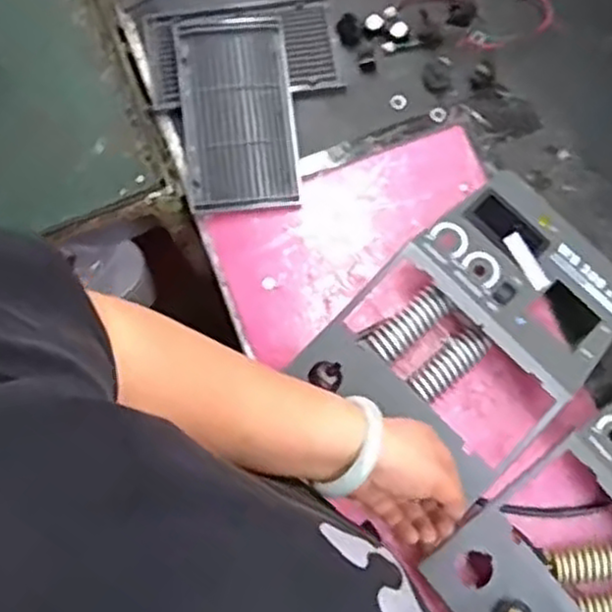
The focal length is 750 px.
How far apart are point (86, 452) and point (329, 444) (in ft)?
1.015

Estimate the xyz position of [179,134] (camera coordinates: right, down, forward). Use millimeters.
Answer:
(-130, -179, 785)

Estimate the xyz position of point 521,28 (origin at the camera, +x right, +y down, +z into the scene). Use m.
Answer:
(0.231, -0.297, 0.793)

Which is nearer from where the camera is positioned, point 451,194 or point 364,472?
point 364,472

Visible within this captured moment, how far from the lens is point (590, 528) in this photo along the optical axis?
68.3 centimetres

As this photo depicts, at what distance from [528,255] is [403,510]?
261 millimetres

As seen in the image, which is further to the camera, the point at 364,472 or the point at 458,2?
the point at 458,2

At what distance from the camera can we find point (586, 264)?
0.695 m

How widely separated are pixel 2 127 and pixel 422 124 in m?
0.439

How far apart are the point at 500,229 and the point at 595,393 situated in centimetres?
18.7

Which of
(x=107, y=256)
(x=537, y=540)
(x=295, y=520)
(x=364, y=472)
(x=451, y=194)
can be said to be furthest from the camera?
(x=107, y=256)

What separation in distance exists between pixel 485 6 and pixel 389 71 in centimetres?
12.6

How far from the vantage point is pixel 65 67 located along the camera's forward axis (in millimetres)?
798

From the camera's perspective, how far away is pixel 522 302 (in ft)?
2.225

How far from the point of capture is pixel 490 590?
0.638 m

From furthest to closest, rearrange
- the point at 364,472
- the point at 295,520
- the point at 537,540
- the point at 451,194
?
the point at 451,194 → the point at 537,540 → the point at 364,472 → the point at 295,520

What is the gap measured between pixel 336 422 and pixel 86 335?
8.14 inches

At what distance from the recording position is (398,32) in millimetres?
798

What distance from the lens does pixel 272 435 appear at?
0.481 metres

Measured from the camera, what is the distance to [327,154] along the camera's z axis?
78.2 centimetres

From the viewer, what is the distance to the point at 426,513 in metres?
0.599

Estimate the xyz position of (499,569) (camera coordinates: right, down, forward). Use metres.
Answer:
(0.166, 0.224, 0.642)
